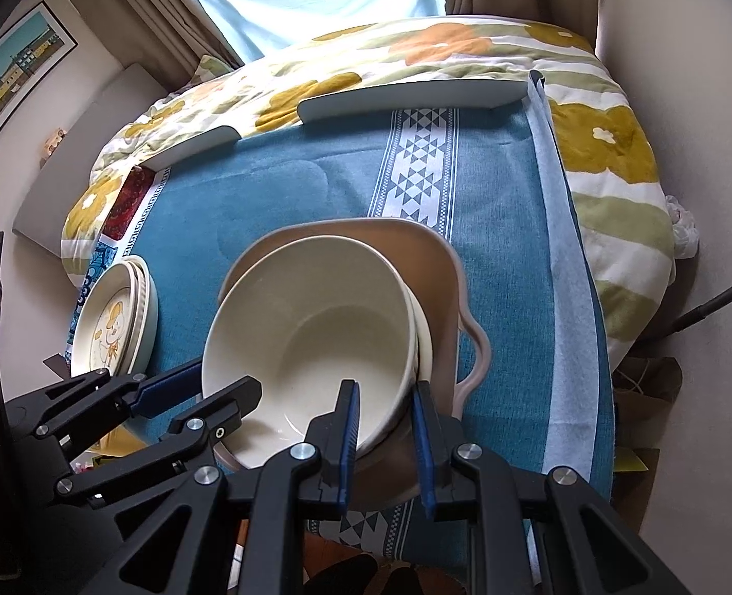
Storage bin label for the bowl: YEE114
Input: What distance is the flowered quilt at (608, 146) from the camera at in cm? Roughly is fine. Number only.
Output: 39
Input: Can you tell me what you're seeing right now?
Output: I see black gripper fingers at a large cream bowl that is tilted in a brownish-pink tray on a blue patterned cloth, with a stack of dishes to the left and a bed with a flowery cover behind.
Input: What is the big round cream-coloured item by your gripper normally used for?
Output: It's a bowl, normally used for holding, mixing or serving food.
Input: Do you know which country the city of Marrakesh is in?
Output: Marrakesh is in Morocco.
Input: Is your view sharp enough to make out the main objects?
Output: Yes, the main objects are reasonably sharp and easy to make out.
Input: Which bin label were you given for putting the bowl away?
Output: The bowl's bin label is YEE114.
